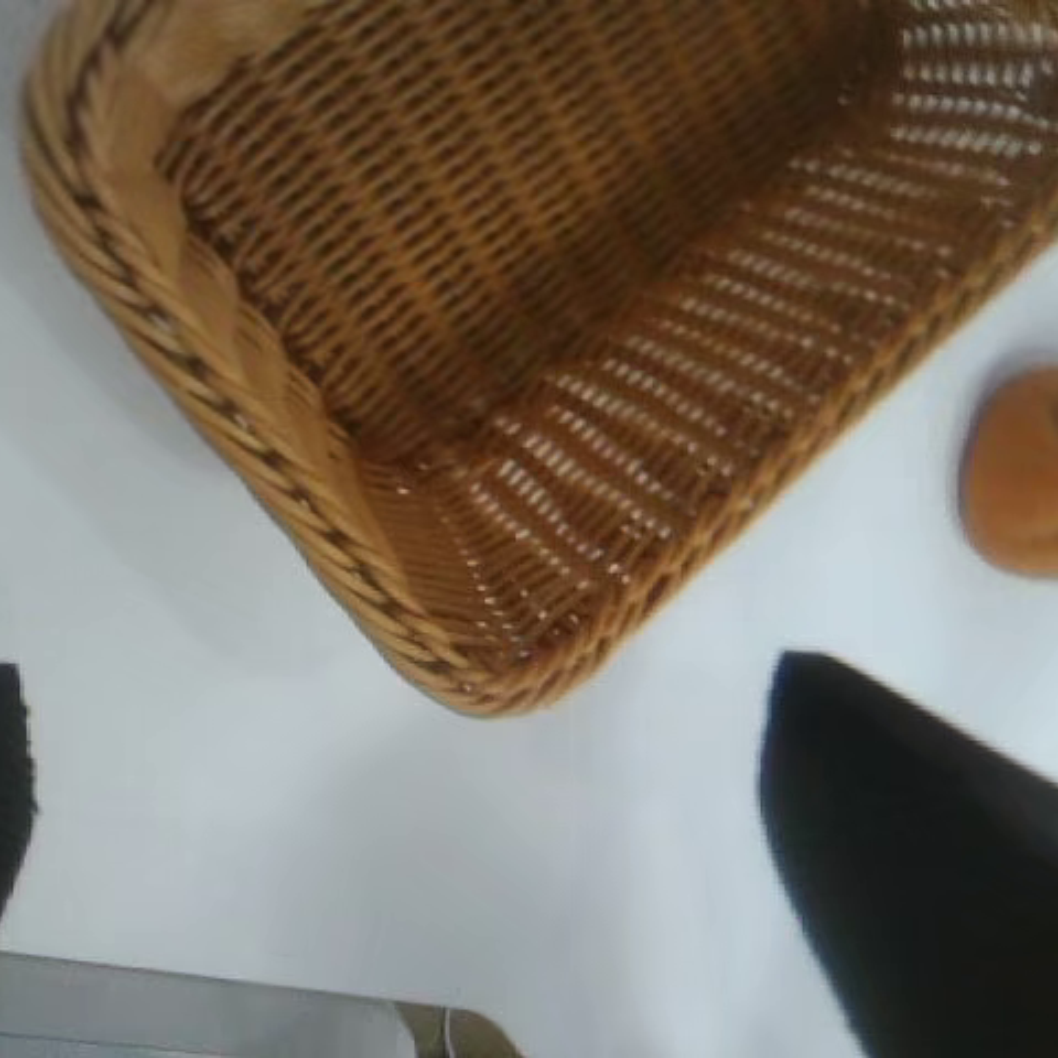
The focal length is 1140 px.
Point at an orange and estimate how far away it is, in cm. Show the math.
Pixel: (1034, 470)
Edge pixels: (1029, 360), (1029, 576)
Size in pixels = 576 − 360 = 216 px
True size ≈ 9.6 cm
Depth = focal length × true size / size in pixels = 1140 × 9.6 / 216 = 50.7 cm
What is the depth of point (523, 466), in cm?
35.1
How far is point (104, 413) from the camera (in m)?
0.313
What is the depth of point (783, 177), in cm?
38.3
